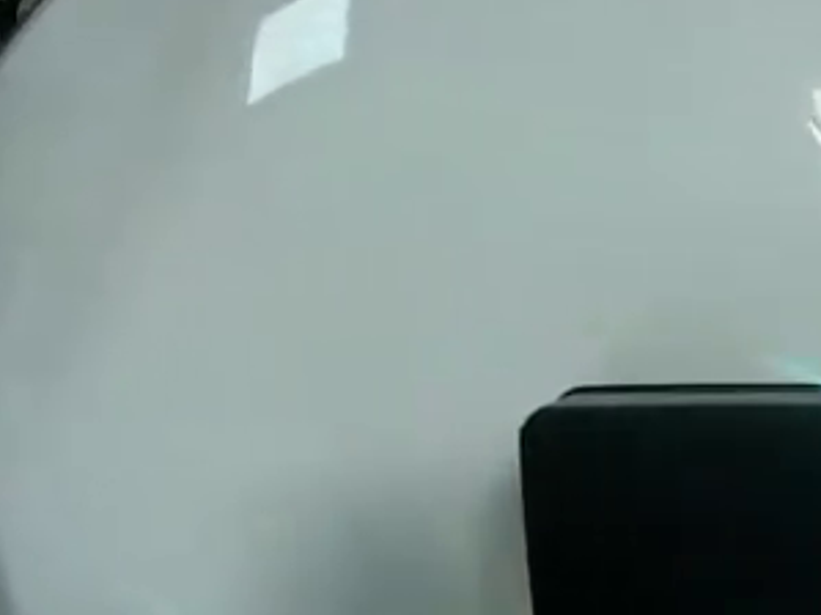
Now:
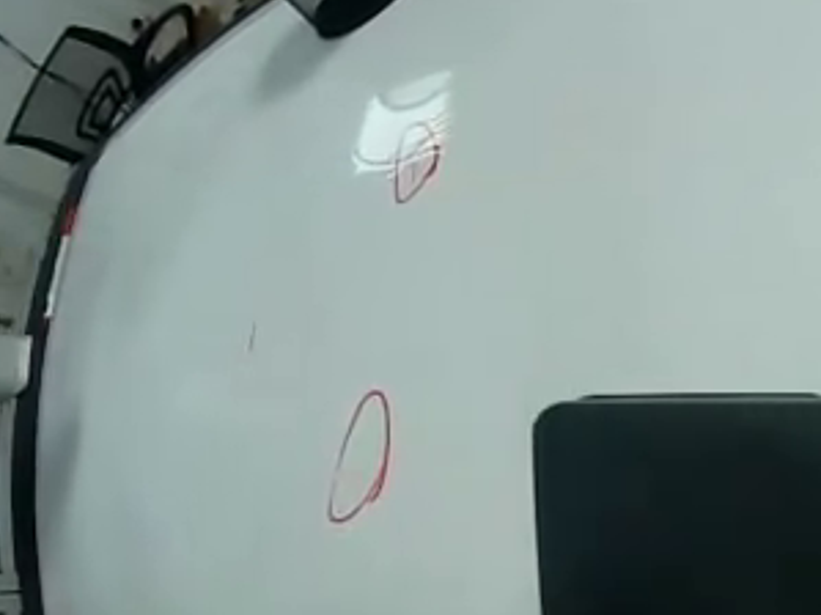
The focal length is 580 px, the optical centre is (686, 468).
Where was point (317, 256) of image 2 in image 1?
hidden
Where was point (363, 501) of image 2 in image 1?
out of view
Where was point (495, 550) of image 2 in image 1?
out of view
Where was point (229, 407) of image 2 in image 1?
out of view
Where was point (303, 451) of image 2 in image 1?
out of view
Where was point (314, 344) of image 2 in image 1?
out of view
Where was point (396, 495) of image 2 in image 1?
out of view
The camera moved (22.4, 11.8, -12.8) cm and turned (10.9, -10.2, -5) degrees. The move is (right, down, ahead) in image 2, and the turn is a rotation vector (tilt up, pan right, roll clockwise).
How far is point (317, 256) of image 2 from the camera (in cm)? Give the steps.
Same point in image 1: hidden, so can't triangulate
Depth: about 23.0 cm
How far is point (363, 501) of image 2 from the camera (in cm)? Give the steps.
Same point in image 1: out of view, so can't triangulate
Depth: about 21.7 cm
